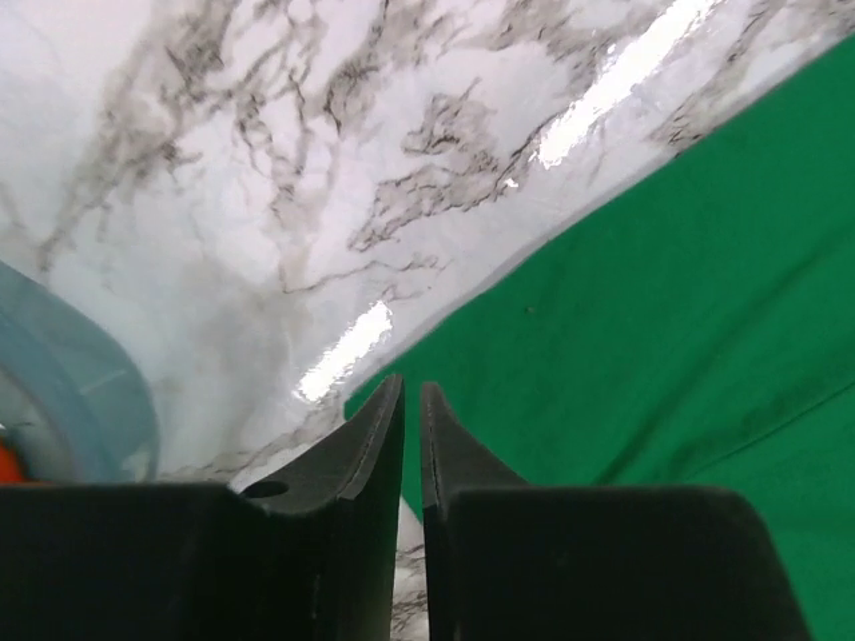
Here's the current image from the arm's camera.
Exercise: find the lateral displacement from the fingertips to the green cloth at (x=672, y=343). No need to be exact. Tell me briefly.
Best guess: 98 mm right.
What's the depth of the green cloth in this frame? No need to be exact. Tell me briefly.
198 mm.
